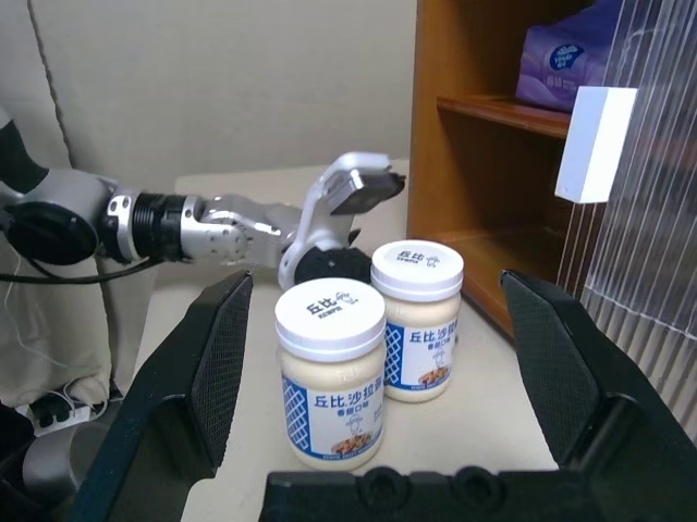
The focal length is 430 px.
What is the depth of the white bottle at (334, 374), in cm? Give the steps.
Actual size ≈ 4.9 cm
Opposite edges: (282, 374), (382, 374)
Size in pixels = 382 - 282 = 100 px
Distance = focal length * actual size / size in pixels = 430 * 4.9 / 100 = 21.1 cm
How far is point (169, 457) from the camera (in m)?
0.068
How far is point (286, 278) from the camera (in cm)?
32.8
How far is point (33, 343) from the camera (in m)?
0.970
